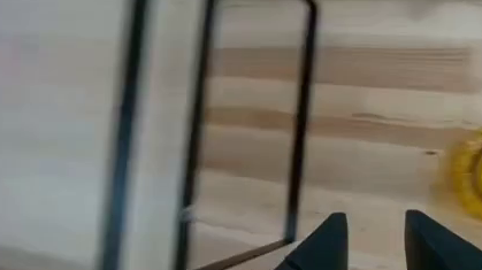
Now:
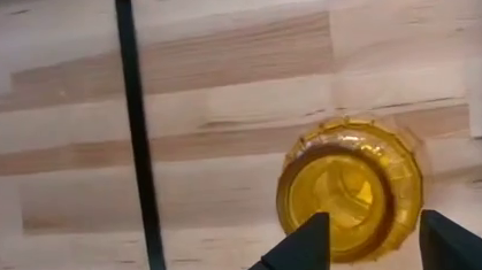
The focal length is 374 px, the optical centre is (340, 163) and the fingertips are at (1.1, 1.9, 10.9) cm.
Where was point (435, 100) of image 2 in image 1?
out of view
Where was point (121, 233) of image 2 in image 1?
[270, 183]
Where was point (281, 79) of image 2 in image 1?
[423, 92]
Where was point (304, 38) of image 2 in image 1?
[448, 64]
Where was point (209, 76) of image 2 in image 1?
[368, 78]
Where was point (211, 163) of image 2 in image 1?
[354, 144]
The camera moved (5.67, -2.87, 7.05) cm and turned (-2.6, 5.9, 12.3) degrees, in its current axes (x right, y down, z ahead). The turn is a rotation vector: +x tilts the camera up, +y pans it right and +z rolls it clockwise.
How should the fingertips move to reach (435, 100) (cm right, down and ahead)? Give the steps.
Same point in image 1: out of view, so can't triangulate
Depth: about 21.0 cm
Right of the camera = (x - centre x) * depth / focal length = (435 - 340) * 21.0 / 374 = 5.3 cm
Down from the camera = (y - centre y) * depth / focal length = (100 - 163) * 21.0 / 374 = -3.5 cm
From the fingertips = (right, down, depth) - fingertips = (5.3, -3.5, 21.0) - (1.1, 1.9, 10.9) = (4.2, -5.4, 10.1) cm
Between the fingers? no
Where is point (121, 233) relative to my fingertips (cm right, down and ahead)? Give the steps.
Same point in image 1: (270, 183)
Lens distortion: small
With the camera's turn undone = (270, 183) rotated by (2.6, -5.9, -12.3) degrees = (234, 185)
Parallax in x = 234 - 121 = 113 px
Pixels from centre = 234 - 340 = -106 px
Depth = (focal length * move right - pixels from centre * move ahead) / parallax = (374 * 5.67 - (-106) * 7.05) / 113 = (2120.58 - (-747.3)) / 113 = 2867.88 / 113 = 25.4 cm
Right of the camera: about -15.1 cm
Down from the camera: about 4.8 cm
From the fingertips = (right, down, depth) - fingertips = (-15.1, 4.8, 25.4) - (1.1, 1.9, 10.9) = (-16.2, 2.9, 14.5) cm
Between the fingers? no
